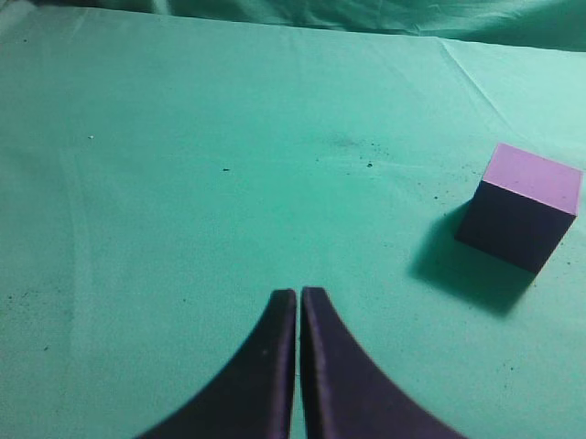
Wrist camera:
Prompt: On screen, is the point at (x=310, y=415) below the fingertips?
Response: Yes

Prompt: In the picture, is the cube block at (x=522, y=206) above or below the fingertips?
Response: Above

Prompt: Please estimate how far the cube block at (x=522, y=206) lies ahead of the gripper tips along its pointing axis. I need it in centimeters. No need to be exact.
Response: 19 cm

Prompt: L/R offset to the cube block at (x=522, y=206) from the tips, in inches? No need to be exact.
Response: Right 6 in

